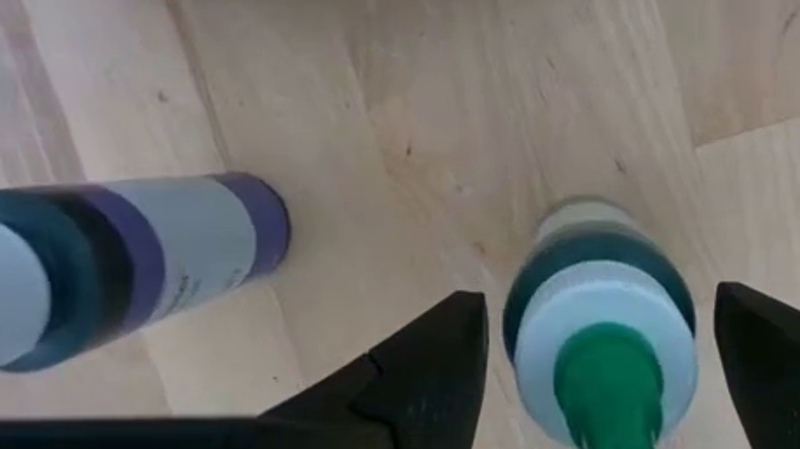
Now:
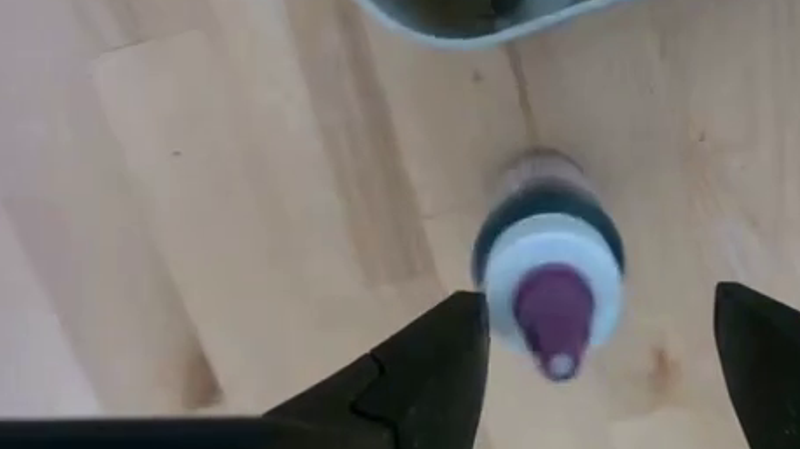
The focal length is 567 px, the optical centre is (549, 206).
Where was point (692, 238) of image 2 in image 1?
[413, 268]
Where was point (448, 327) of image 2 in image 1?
on the gripper
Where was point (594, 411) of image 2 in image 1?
out of view
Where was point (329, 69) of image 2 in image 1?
[7, 95]
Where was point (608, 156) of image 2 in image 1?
[309, 177]
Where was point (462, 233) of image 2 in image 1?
hidden
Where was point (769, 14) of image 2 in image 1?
[469, 14]
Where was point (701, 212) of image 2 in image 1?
[419, 237]
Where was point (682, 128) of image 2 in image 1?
[386, 143]
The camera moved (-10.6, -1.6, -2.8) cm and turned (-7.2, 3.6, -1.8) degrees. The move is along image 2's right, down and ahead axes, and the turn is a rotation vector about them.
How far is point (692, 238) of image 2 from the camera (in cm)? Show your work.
Same point in image 1: (413, 268)
Lens distortion: small
With the camera's turn undone = (413, 268) rotated by (7.2, -3.6, 1.8) degrees = (375, 192)
Shift in x = 375 - 692 = -317 px
Pixels from centre = 375 - 549 = -174 px
Depth = (focal length · move right - pixels from centre · move ahead) / shift = (567 · (-10.6) - (-174) · (-2.8)) / (-317) = (-6010.2 - 487.2) / (-317) = -6497.4 / (-317) = 20.5 cm
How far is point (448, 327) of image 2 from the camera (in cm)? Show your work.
Same point in image 1: it moves with the camera, so can't triangulate
Estimated depth ≈ 8.2 cm
